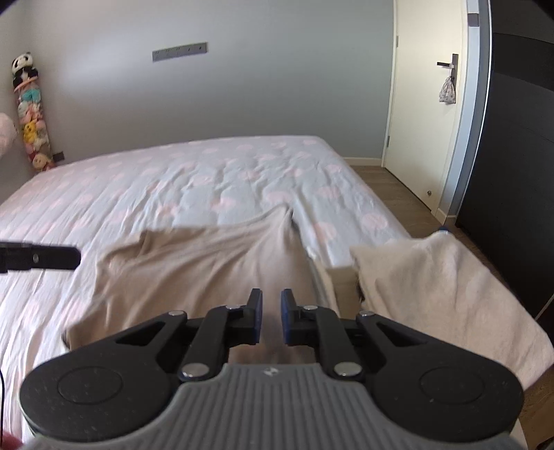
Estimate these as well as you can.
Q1. hey which is further back, the cream towel at (433,287) or the spot at (200,346)
Answer in a sentence.
A1. Out of the cream towel at (433,287) and the spot at (200,346), the one further from the camera is the cream towel at (433,287).

Q2. Tell me if the bed at (173,180) is farther away than the beige garment at (208,263). Write 1 for yes and 0 for no.
A2. 1

Q3. how much further is the spot at (271,88) than the beige box at (341,280) from the cam
Give it in inches. A rough figure will do. Answer in a sentence.
A3. From the viewpoint, the spot at (271,88) is farther than the beige box at (341,280) by approximately 54 inches.

Q4. ok so the spot at (458,321) and the spot at (420,214), which one is further away from the camera in this shot
Answer in a sentence.
A4. Of the two, the spot at (458,321) and the spot at (420,214), the farther is the spot at (420,214).

Q5. What's the distance to the spot at (446,285) from the camera position, in inches? A rough figure will do. Answer in a sentence.
A5. The spot at (446,285) sits 10 inches from the camera.

Q6. Has the spot at (146,207) got more than 16 inches of space between it and the camera? Write 1 for yes and 0 for no.
A6. 1

Q7. What's the camera depth reading for the spot at (446,189), in inches? A rough figure will do. Answer in a sentence.
A7. From the lens, the spot at (446,189) is about 54 inches away.

Q8. What's the straight distance from the cream towel at (433,287) over to the spot at (146,207), in inches? A rough figure will do. Answer in a sentence.
A8. As the crow flies, the cream towel at (433,287) to the spot at (146,207) is 27 inches.

